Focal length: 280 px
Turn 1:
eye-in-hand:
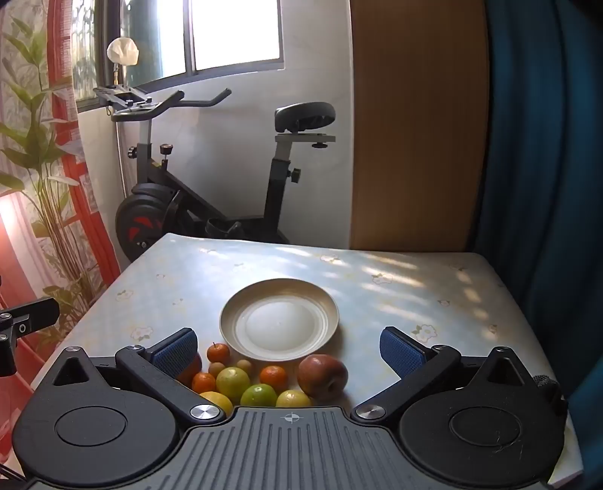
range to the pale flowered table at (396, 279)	0.570 m
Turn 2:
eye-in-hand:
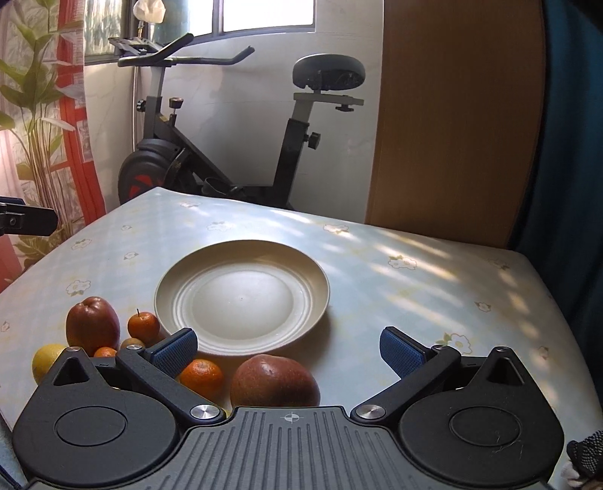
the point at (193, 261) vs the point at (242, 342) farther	the point at (193, 261)
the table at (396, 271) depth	0.383 m
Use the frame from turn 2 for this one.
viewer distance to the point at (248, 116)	1.053 m
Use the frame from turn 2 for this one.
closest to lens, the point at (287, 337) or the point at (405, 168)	the point at (287, 337)
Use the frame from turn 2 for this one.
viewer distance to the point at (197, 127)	1.140 m
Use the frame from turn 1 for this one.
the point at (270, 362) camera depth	0.384 m
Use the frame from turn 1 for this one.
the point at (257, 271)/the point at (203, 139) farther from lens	the point at (203, 139)
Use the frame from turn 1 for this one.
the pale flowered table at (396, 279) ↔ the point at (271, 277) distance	0.263 m
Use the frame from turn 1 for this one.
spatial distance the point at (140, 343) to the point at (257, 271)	0.289 m
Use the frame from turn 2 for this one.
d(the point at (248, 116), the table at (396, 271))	0.981 m
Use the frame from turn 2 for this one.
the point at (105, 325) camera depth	0.219 m
